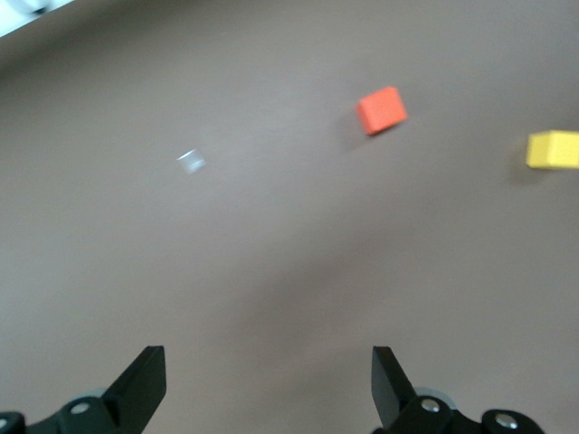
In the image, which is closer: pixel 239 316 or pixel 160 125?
pixel 160 125

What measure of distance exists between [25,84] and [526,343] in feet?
2.938

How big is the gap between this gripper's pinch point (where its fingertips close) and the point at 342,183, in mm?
413

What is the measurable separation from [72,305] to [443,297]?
23.61 inches

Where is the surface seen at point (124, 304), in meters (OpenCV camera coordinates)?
(-0.268, 0.133, 0.555)

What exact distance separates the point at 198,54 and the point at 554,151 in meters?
0.549

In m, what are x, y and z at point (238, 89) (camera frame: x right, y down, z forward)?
(-0.081, -0.197, 0.526)

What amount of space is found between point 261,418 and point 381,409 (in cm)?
53.3

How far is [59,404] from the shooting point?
56.9 cm

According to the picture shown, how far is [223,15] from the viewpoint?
0.514 m

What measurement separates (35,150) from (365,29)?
53.0 centimetres

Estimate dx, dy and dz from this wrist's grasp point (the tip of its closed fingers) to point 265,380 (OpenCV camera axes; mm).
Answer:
(-34, 202, 416)

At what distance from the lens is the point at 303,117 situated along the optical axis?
53.5 centimetres

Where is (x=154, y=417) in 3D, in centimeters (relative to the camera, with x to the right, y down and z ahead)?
(-23.0, 32.7, 57.8)

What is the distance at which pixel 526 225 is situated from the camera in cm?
57.0

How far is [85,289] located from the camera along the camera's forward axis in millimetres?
550

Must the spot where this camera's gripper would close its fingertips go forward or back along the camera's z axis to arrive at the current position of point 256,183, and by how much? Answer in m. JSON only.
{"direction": "forward", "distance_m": 0.379}

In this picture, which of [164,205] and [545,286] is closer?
[164,205]

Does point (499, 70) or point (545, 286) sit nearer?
point (499, 70)

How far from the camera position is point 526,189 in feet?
1.848

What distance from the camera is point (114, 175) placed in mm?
532

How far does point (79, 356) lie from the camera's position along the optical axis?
0.562 m

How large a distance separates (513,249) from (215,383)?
53.9cm

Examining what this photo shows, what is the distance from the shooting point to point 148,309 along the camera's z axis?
55.8 centimetres

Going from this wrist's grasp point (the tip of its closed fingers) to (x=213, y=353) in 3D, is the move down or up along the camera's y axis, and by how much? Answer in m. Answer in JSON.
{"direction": "down", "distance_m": 0.154}
